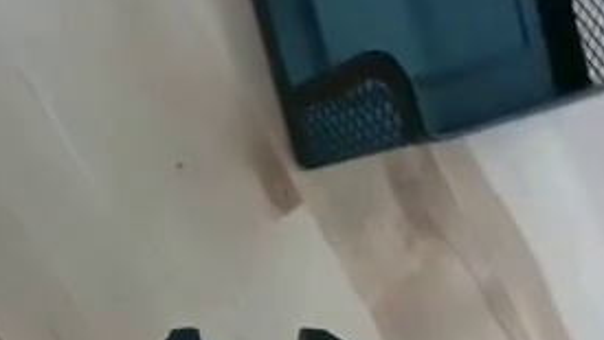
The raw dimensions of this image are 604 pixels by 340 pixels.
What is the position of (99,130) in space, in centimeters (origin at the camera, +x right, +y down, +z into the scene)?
(-5.0, -1.0, 17.3)

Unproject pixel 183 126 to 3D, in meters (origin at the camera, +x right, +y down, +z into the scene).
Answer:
(-0.031, -0.011, 0.183)

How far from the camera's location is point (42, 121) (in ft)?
0.545

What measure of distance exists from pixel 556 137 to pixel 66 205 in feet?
0.516

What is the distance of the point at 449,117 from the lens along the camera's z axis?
8.70 inches

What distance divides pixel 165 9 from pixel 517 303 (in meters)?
0.137

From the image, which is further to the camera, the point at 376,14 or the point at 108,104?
the point at 376,14

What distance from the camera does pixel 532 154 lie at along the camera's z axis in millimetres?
238

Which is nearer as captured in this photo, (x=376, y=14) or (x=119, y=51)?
(x=119, y=51)

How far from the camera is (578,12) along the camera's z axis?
242mm

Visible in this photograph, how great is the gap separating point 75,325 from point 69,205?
0.096ft

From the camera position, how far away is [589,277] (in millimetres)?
243

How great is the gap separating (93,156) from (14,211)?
2.3 centimetres

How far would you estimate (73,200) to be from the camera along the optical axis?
6.59 inches

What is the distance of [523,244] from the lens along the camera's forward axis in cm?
23.2

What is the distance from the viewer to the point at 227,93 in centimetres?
19.0

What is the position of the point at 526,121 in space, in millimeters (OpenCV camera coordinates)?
(68, -14, 238)

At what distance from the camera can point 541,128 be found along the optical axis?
24.0cm

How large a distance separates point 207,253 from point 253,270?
0.045ft

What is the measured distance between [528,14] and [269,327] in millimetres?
129

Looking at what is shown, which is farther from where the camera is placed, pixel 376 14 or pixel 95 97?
pixel 376 14
